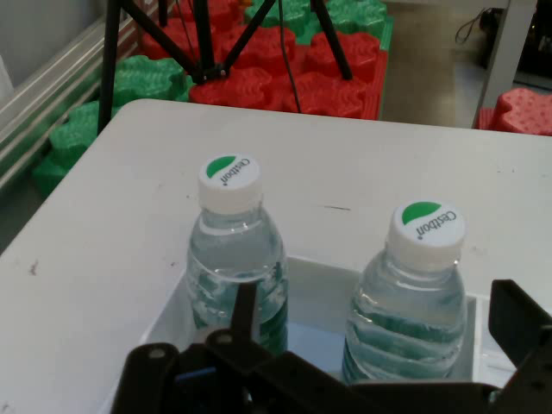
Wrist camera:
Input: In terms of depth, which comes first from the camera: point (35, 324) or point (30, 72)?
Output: Point (35, 324) sits closer.
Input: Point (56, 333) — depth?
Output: Roughly 42 cm.
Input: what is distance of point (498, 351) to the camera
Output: Depth: 39 cm.
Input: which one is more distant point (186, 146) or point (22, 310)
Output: I'd go with point (186, 146).
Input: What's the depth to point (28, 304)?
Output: Looks like 44 cm.
